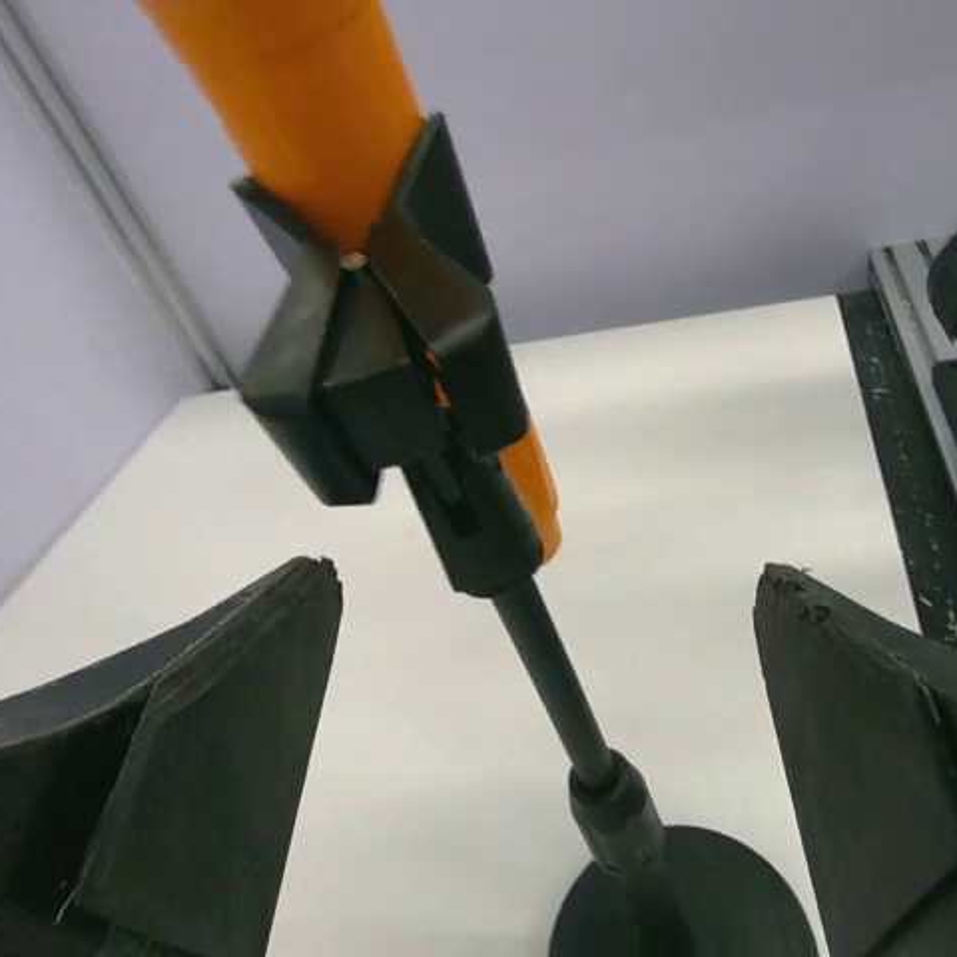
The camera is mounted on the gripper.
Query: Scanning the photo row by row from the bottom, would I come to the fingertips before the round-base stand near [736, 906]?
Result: no
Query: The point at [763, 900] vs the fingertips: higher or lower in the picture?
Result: lower
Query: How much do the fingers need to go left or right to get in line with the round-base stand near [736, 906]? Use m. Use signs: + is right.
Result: +0.074
